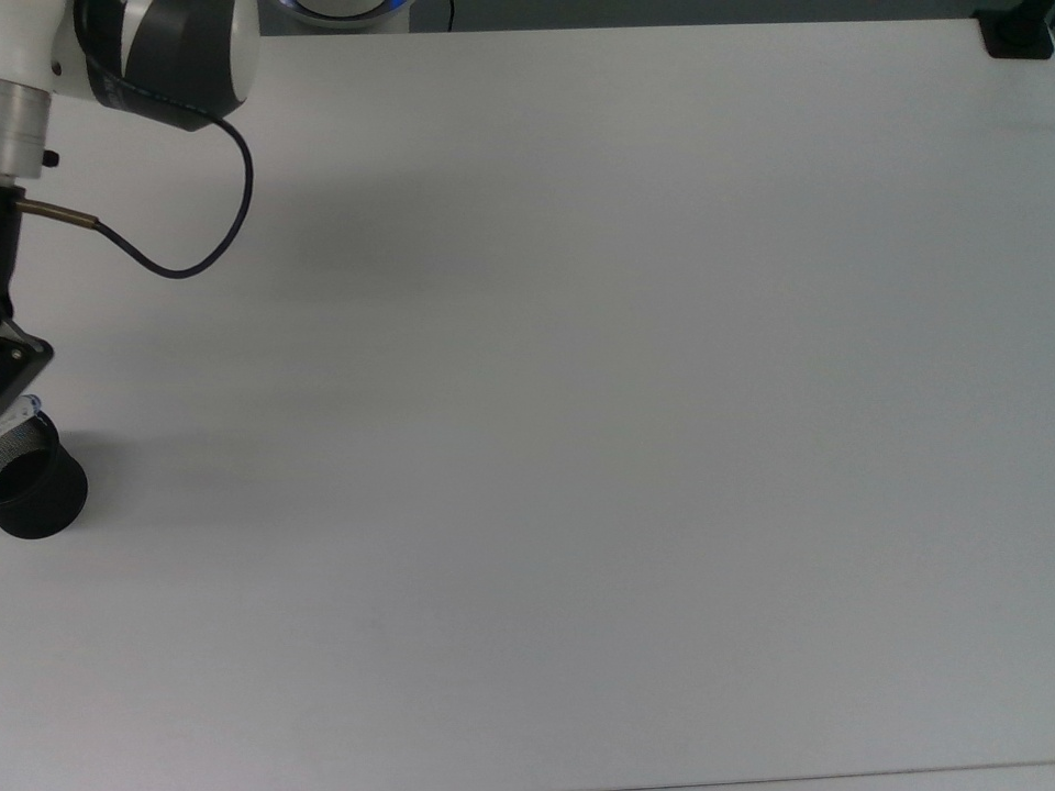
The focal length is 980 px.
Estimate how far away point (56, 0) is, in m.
0.506
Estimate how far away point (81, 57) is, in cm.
56.3
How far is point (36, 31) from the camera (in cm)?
50.2
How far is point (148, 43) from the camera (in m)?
0.552
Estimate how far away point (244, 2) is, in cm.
57.3
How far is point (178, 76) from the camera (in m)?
0.560
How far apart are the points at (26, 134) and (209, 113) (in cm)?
11.9
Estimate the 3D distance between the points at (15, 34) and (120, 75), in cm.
8.1
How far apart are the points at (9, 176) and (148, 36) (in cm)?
11.2
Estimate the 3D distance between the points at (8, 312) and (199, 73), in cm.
17.3
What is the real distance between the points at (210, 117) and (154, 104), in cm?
3.4
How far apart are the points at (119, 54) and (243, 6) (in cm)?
7.7
